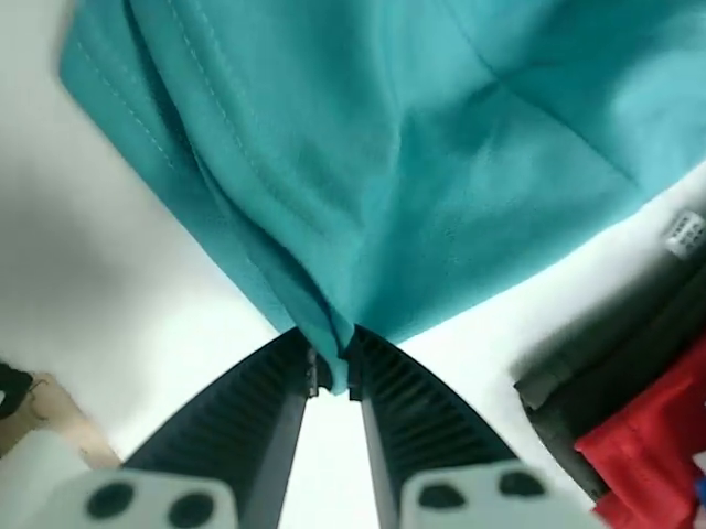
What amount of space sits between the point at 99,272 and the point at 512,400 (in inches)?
5.38

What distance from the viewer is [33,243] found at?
0.13 metres

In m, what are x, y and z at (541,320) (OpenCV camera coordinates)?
(0.060, 0.018, 0.166)

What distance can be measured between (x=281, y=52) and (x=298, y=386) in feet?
0.27

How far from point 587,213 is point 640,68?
4.2cm

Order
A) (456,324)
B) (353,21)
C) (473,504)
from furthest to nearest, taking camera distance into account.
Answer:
(456,324), (353,21), (473,504)

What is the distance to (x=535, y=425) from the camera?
172 millimetres

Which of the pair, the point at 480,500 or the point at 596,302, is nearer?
the point at 480,500

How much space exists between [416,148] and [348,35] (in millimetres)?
34

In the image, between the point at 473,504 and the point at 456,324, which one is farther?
the point at 456,324

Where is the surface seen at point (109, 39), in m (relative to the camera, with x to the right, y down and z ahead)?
(-0.060, -0.053, 0.118)

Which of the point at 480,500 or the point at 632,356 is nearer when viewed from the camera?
the point at 480,500

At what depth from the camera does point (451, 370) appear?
0.541ft

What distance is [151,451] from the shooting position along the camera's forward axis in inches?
3.29

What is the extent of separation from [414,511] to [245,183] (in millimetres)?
89

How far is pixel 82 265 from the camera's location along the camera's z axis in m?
0.13

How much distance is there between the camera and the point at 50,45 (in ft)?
0.38

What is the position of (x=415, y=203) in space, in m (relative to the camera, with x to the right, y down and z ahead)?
(0.015, -0.018, 0.142)

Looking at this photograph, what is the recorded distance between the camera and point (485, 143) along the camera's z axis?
13.9 centimetres

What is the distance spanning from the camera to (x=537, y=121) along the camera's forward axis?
5.57 inches

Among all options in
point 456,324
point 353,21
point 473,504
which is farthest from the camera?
point 456,324

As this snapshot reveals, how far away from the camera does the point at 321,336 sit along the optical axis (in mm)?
129

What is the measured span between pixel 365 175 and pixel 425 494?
0.09 meters
